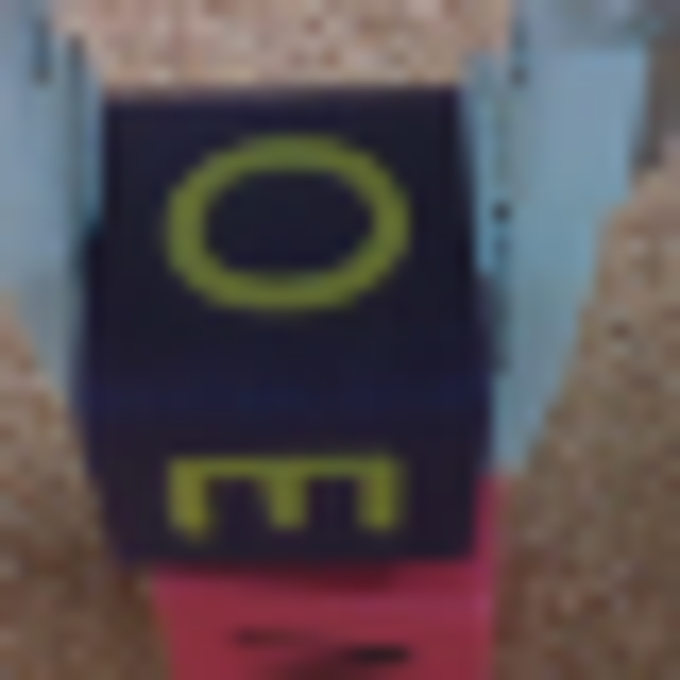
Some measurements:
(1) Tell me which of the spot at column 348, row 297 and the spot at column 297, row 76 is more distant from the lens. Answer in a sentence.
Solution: The farther one is the spot at column 297, row 76.
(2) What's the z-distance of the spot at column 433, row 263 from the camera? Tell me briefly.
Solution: About 166 mm from the camera.
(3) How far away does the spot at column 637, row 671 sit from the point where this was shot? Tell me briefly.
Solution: Approximately 209 mm.
